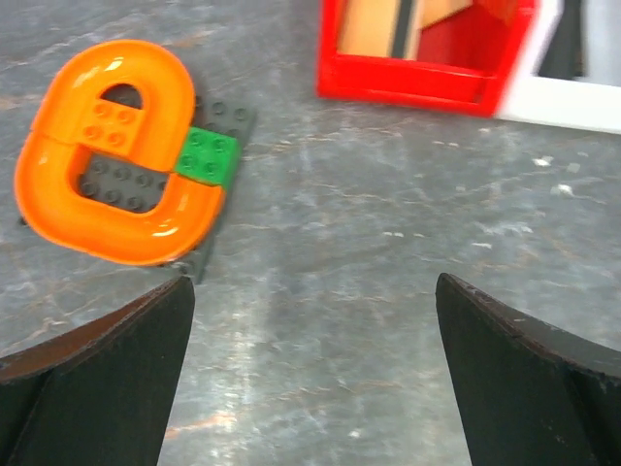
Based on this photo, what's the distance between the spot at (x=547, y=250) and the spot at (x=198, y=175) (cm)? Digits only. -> 24
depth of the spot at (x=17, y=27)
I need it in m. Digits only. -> 0.32
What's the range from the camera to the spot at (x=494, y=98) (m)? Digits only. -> 0.26
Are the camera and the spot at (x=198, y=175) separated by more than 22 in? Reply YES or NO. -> NO
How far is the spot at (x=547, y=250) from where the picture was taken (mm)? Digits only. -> 284
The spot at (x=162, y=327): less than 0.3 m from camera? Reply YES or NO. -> YES
